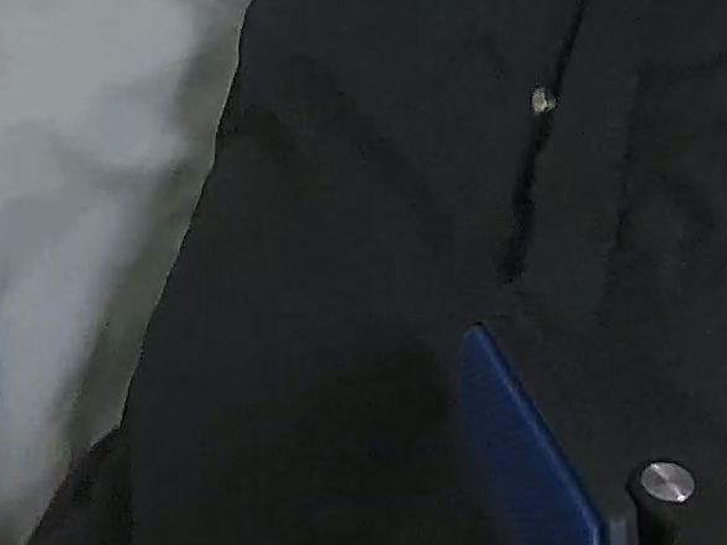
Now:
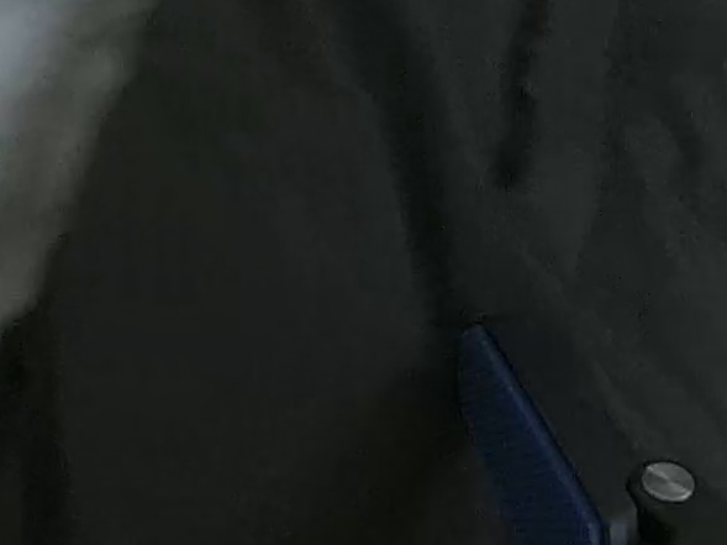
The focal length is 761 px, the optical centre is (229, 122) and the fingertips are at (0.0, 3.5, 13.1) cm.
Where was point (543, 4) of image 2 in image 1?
[547, 121]
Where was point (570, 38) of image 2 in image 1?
[570, 144]
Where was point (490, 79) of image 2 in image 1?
[491, 195]
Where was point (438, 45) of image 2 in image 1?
[436, 177]
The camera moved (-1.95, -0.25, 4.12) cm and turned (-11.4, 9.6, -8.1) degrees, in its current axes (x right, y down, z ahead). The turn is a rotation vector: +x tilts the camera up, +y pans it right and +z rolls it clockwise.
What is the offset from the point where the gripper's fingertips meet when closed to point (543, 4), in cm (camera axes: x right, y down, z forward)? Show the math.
Same point in image 1: (547, 121)
Lens distortion: large, but it has little effect on this depth
Without the rotation = (547, 121) rotated by (11.4, -9.6, 8.1) degrees = (417, 7)
Shift in x = 417 − 543 = -126 px
Pixels from centre = 417 − 229 = 188 px
Depth = (focal length × move right − pixels from centre × move ahead) ÷ shift = (761 × (-1.95) − 188 × 4.12) ÷ (-126) = (-1483.95 − 774.56) ÷ (-126) = -2258.51 ÷ (-126) = 17.9 cm
Right of the camera ≈ 8.0 cm
Down from the camera ≈ -3.0 cm
Offset = (right, down, depth) − fingertips = (8.0, -3.0, 17.9) − (0.0, 3.5, 13.1) = (8.0, -6.5, 4.8) cm
Is that point where the fingertips would close? no
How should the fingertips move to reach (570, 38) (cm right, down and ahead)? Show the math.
Same point in image 1: (570, 144)
Lens distortion: large, but it has little effect on this depth
Without the rotation = (570, 144) rotated by (11.4, -9.6, 8.1) degrees = (433, 32)
Shift in x = 433 − 570 = -137 px
Pixels from centre = 433 − 229 = 204 px
Depth = (focal length × move right − pixels from centre × move ahead) ÷ shift = (761 × (-1.95) − 204 × 4.12) ÷ (-137) = (-1483.95 − 840.48) ÷ (-137) = -2324.43 ÷ (-137) = 17.0 cm
Right of the camera ≈ 8.2 cm
Down from the camera ≈ -2.0 cm
Offset = (right, down, depth) − fingertips = (8.2, -2.0, 17.0) − (0.0, 3.5, 13.1) = (8.2, -5.5, 3.9) cm
Is that point where the fingertips would close? no
